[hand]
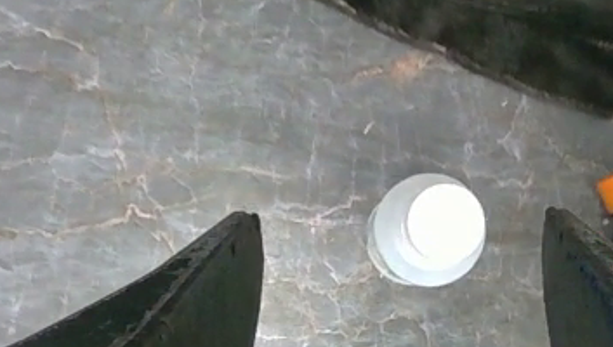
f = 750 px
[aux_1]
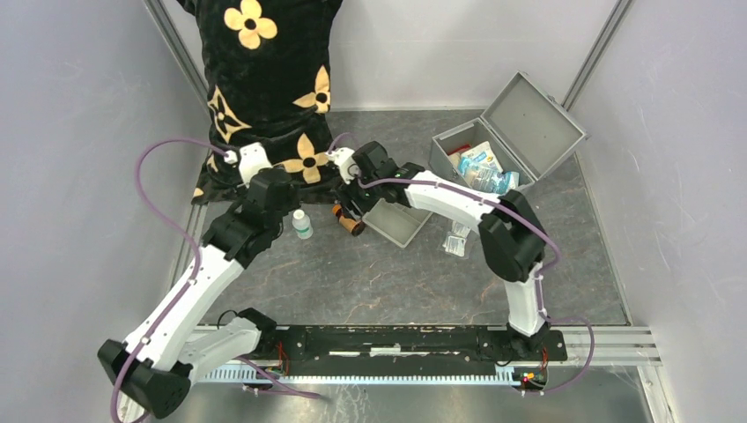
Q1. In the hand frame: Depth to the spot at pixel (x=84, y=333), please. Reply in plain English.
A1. 9.3 centimeters, roughly.

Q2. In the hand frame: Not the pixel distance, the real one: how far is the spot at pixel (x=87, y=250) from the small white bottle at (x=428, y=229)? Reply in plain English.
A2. 18.0 centimeters or so.

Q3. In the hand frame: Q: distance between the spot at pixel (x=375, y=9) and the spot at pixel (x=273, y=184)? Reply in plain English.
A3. About 10.2 centimeters.

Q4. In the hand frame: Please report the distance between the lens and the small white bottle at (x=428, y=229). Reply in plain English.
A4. Roughly 26.9 centimeters from the viewpoint.

